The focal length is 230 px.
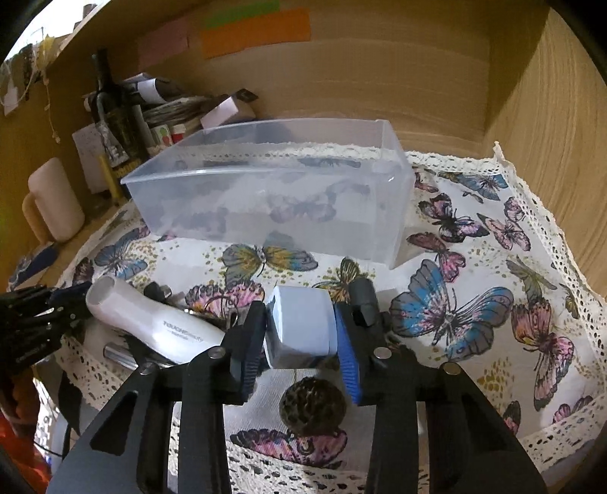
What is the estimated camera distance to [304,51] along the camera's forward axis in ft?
0.925

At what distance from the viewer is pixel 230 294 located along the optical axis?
163 mm

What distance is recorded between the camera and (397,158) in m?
0.147

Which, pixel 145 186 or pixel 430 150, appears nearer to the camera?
pixel 145 186

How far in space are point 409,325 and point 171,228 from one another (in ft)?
0.745

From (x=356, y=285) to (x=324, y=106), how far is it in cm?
34.6

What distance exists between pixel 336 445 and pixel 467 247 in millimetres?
189

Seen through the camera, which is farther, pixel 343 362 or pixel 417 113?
pixel 417 113

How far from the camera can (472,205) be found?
0.214 metres

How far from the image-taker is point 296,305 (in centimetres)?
10.4

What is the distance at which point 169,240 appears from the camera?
0.710ft

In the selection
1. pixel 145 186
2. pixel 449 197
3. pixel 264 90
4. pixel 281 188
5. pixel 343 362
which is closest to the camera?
pixel 343 362

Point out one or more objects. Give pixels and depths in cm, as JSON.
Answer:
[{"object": "cloth", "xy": [474, 266], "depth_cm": 15.5}, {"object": "pale blue box", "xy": [300, 327], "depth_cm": 9.6}]

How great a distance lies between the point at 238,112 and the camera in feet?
1.052

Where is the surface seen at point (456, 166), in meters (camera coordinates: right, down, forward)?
(0.239, -0.129, 0.277)

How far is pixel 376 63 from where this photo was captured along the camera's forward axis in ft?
0.889

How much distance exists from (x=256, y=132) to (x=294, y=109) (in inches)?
5.38

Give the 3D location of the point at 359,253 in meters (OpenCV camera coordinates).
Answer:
(0.047, 0.001, 0.173)
